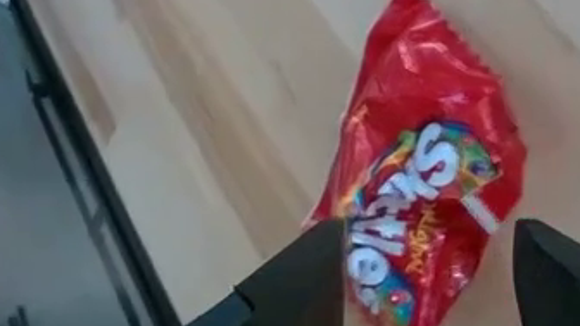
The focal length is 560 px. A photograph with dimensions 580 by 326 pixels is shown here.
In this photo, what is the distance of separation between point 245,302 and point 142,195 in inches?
7.60

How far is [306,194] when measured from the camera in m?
0.182

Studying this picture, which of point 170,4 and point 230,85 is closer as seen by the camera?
point 230,85

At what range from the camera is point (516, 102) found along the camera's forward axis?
0.414 ft

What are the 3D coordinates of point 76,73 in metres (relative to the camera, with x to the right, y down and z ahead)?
(-0.102, -0.044, 0.297)

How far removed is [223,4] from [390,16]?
0.276 ft

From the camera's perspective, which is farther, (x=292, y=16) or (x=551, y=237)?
(x=292, y=16)

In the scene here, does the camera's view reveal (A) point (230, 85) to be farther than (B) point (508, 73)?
Yes

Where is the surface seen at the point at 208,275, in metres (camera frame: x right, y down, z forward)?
(-0.031, 0.043, 0.229)

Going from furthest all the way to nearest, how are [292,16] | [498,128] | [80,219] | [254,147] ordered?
1. [80,219]
2. [254,147]
3. [292,16]
4. [498,128]

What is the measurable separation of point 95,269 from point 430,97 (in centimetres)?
250.7

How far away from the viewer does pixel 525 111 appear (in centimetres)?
12.5

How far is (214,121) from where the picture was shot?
21.5 cm

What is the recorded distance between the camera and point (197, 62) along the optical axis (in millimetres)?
220

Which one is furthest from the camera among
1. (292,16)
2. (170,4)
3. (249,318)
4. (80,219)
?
(80,219)

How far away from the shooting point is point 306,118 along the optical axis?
179 millimetres

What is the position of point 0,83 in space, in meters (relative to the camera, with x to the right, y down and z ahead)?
(-1.391, -0.392, 3.032)

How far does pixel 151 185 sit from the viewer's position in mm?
253

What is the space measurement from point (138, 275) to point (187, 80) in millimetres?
96

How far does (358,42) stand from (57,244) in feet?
9.148

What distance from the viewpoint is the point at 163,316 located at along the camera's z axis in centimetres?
25.7

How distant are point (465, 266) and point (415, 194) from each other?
20mm

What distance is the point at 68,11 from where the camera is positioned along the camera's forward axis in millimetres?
297
